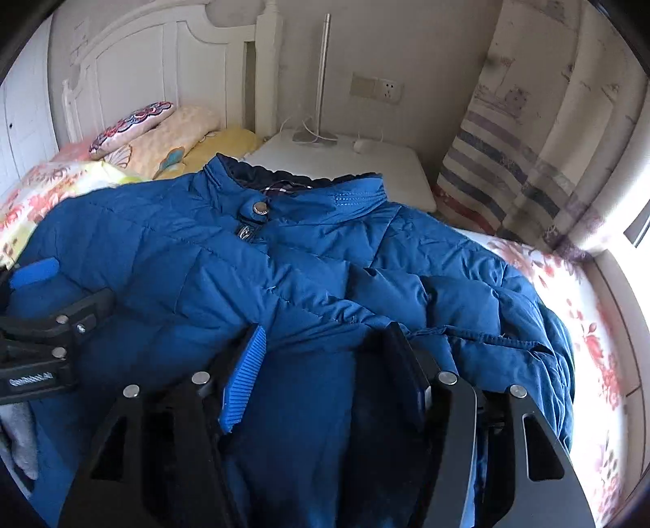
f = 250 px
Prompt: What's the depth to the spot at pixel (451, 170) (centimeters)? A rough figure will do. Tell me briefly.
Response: The depth is 59cm.

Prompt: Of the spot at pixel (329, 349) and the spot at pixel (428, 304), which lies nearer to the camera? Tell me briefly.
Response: The spot at pixel (329, 349) is closer to the camera.

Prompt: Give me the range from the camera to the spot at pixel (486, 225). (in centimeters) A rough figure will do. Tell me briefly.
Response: I'd say 56cm.

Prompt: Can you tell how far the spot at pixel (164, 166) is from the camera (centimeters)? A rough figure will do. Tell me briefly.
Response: 60cm, roughly.

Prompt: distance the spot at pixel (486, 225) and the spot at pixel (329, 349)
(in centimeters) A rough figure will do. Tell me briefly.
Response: That's roughly 63cm.

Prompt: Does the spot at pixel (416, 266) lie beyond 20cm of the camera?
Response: no

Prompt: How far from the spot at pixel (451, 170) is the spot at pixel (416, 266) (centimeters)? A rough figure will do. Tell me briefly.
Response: roughly 58cm

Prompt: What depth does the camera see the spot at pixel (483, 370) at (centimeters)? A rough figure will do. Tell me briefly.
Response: 10cm or so.

